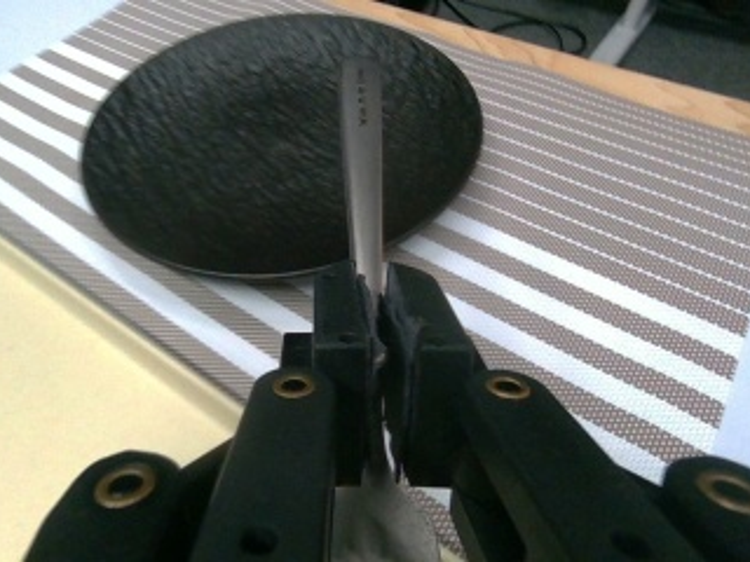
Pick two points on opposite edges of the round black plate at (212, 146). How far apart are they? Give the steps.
Actual span: about 20.2 cm
Edge pixels: (93, 206), (467, 81)
Apparent span = sqrt((467 - 93)^2 + (206 - 81)^2) = 394 px
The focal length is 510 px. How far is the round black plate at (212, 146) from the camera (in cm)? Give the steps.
Distance = focal length * actual span / apparent span = 510 * 20.2 / 394 = 26.1 cm
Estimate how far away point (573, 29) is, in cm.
144.1
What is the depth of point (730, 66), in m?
1.290
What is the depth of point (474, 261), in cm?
23.4
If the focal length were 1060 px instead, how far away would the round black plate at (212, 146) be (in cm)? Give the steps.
Distance = focal length * actual span / apparent span = 1060 * 20.2 / 394 = 54.3 cm
